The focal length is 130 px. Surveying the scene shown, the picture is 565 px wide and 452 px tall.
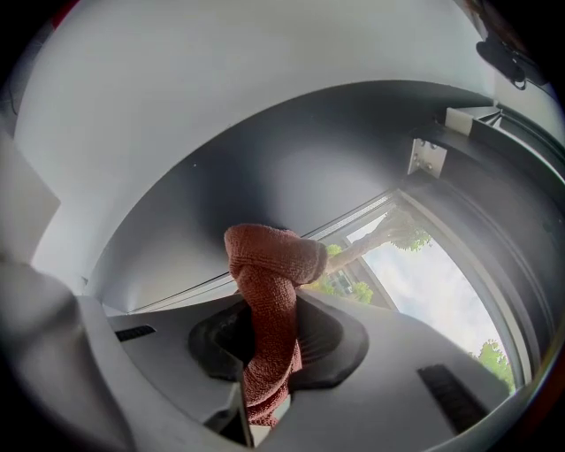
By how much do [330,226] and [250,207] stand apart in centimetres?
8.3

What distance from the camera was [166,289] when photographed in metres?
0.141

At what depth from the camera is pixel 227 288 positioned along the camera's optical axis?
0.163 meters

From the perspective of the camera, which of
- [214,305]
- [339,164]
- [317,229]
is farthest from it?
[317,229]

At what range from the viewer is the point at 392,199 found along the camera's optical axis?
0.136 meters

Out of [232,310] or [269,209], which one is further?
[269,209]

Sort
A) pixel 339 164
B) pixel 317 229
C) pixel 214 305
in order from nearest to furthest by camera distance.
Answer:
1. pixel 214 305
2. pixel 339 164
3. pixel 317 229

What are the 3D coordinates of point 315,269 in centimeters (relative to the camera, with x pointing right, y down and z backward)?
(2.1, 2.7, -8.1)

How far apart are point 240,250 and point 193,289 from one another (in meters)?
0.136

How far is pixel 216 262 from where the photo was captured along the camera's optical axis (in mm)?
130

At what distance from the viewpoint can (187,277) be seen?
0.442 feet

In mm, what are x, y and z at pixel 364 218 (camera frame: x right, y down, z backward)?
(97, -8, -144)

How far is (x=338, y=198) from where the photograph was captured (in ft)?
0.377

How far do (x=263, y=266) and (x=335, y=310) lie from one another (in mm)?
48

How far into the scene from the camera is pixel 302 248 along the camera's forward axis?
84 millimetres

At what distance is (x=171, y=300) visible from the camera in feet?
0.515

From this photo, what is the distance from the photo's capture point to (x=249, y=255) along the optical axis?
79 mm

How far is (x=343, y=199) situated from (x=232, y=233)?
3.94 inches

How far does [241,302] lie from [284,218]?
0.072 m

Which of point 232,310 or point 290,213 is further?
point 290,213

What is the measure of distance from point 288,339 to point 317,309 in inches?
1.17

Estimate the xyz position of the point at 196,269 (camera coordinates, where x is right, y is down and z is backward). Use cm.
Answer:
(-9.5, 4.9, -13.0)
